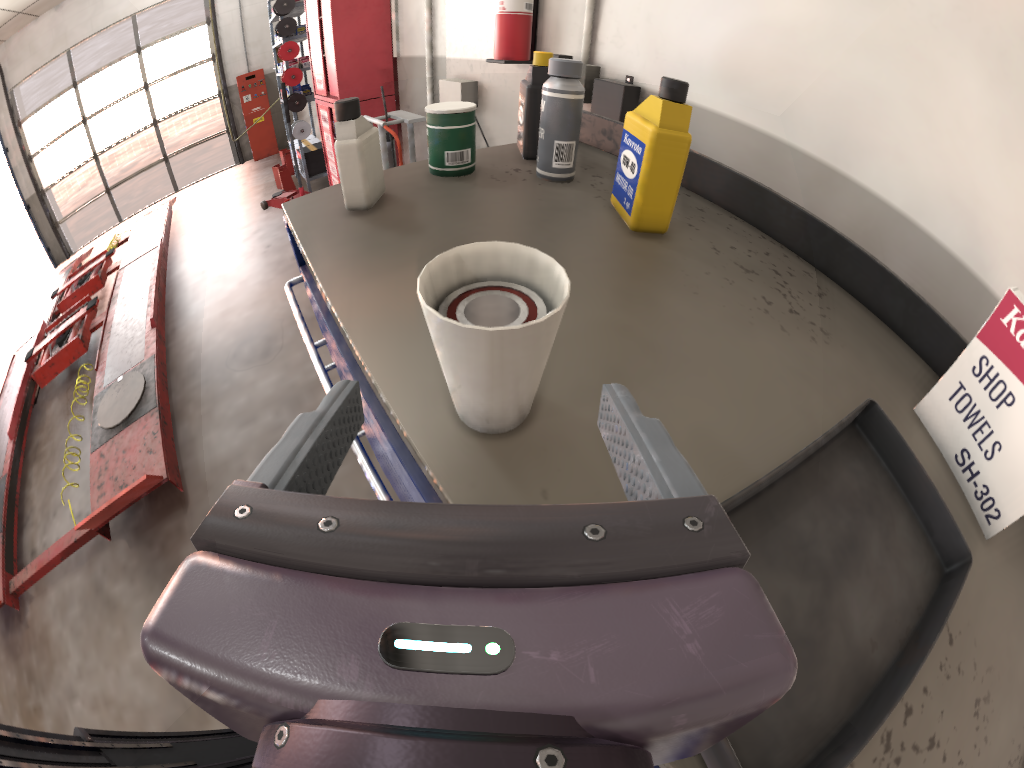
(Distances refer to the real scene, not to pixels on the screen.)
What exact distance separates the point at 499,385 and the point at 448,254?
0.09 meters

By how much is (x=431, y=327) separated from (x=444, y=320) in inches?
0.82

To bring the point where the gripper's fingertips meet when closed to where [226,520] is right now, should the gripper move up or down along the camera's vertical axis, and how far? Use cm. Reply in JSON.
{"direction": "down", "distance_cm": 2.0}

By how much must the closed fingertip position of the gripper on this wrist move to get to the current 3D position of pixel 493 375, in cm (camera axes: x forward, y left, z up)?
(5.1, -0.3, 1.3)

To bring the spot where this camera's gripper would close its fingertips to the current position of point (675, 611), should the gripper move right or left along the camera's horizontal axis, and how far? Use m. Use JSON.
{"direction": "right", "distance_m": 0.039}

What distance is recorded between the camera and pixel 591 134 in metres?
0.73

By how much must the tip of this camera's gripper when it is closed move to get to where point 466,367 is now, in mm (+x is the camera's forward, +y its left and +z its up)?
(50, 11, 17)

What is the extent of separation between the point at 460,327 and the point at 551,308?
0.07 m

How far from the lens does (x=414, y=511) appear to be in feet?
0.24

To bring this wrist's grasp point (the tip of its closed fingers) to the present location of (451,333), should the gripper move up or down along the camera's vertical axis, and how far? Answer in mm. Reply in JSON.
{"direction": "up", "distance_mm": 33}

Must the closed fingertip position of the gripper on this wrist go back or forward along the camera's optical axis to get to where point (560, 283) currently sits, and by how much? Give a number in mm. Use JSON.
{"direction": "forward", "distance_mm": 58}

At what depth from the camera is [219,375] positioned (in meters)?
1.73

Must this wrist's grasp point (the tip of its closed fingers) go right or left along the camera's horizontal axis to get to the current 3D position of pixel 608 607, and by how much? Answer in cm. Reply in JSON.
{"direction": "right", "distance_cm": 2.8}

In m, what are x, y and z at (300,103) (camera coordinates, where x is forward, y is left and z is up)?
(2.347, 1.734, 2.300)

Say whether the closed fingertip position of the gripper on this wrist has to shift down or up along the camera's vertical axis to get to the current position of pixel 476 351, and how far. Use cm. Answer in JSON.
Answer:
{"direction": "up", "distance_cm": 2.4}

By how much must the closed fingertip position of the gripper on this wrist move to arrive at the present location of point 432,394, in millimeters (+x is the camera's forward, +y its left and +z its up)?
(133, 47, 0)

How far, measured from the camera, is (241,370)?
69.31 inches

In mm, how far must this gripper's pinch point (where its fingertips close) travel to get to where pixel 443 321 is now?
50

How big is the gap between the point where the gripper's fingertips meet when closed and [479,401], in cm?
7.7

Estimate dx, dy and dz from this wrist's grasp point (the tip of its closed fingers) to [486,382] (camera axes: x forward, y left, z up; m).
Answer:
(0.058, 0.001, 0.009)
